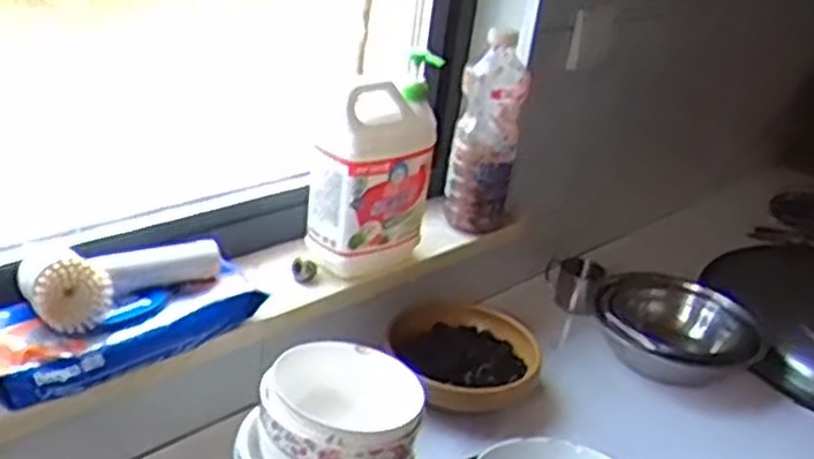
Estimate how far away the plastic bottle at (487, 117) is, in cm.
115.5
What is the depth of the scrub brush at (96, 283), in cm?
85.6
